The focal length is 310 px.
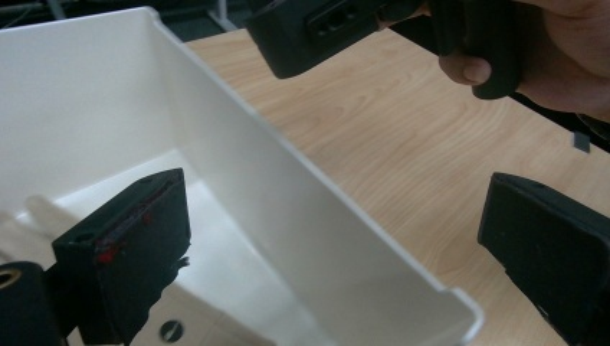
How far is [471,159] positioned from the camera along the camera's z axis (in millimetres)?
399

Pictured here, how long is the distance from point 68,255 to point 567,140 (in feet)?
1.92

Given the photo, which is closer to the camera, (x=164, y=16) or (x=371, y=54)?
(x=371, y=54)

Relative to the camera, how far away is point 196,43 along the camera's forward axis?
1.604 ft

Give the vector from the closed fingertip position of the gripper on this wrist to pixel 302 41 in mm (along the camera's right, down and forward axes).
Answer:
(-11, -50, -11)

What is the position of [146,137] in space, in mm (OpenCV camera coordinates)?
(-152, -33, 299)

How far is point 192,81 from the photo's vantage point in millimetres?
221

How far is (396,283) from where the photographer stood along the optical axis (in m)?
0.14

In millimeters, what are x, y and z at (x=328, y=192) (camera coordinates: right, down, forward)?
(12, 10, 151)

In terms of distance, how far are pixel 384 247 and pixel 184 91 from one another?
0.19m

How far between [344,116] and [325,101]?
0.04 meters

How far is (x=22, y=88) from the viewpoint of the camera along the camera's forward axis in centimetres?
21.2

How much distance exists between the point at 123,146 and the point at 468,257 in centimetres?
34.6

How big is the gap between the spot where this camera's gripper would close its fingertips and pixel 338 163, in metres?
0.25

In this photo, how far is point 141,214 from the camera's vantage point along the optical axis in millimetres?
69

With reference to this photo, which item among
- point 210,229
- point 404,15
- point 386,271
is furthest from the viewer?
point 210,229

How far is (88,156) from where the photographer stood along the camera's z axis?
272mm

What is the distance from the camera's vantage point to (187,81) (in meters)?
0.23

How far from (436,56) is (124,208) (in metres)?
0.61

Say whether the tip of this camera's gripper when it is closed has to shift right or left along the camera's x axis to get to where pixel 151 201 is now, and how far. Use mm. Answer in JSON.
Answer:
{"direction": "left", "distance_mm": 47}

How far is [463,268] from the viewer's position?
29.3 centimetres

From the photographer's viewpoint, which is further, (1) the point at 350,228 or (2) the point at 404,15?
(1) the point at 350,228

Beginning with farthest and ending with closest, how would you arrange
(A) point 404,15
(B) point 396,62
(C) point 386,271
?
1. (B) point 396,62
2. (C) point 386,271
3. (A) point 404,15

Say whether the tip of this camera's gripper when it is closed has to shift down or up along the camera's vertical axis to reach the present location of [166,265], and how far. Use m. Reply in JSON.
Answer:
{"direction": "down", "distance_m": 0.017}

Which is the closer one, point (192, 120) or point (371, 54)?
point (192, 120)

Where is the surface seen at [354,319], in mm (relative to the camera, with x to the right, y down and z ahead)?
(31, 90, 189)
